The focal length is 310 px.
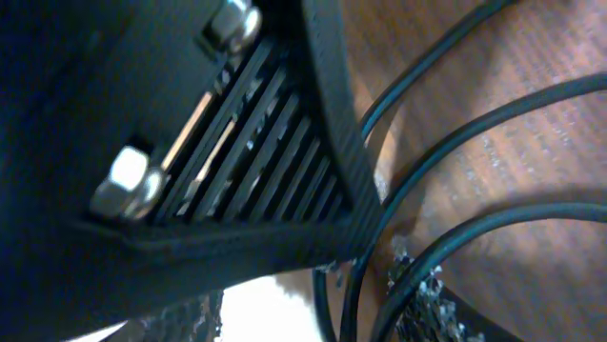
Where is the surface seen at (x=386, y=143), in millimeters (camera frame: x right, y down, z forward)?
(27, -9, 101)

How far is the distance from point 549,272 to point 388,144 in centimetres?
5.7

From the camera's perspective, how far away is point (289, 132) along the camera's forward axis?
54 millimetres

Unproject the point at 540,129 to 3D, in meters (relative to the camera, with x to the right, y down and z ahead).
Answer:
(0.067, -0.012, 0.087)

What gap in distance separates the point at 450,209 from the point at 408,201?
0.01 m

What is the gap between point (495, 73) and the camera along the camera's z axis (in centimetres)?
9.1

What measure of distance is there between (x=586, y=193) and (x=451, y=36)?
0.190 ft

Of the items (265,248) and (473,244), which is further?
(473,244)

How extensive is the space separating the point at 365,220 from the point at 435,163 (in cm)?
3.6

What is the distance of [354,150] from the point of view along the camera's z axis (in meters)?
0.06

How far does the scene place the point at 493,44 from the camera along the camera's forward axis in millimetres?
92

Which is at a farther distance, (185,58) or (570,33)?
(570,33)

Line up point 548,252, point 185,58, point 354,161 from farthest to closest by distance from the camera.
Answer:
point 548,252, point 354,161, point 185,58

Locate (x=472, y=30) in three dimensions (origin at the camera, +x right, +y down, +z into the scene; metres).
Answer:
(0.051, -0.043, 0.094)

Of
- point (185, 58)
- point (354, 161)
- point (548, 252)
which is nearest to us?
point (185, 58)

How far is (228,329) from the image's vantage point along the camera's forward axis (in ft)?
0.39

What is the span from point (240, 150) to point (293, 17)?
0.068 feet

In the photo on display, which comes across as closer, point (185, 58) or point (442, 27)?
point (185, 58)

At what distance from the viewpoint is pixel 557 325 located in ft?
0.28

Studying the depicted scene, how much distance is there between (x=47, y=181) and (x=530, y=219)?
107 millimetres

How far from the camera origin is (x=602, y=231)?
0.08 metres

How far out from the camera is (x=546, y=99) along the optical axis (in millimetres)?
87

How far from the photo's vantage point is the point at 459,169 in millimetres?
94
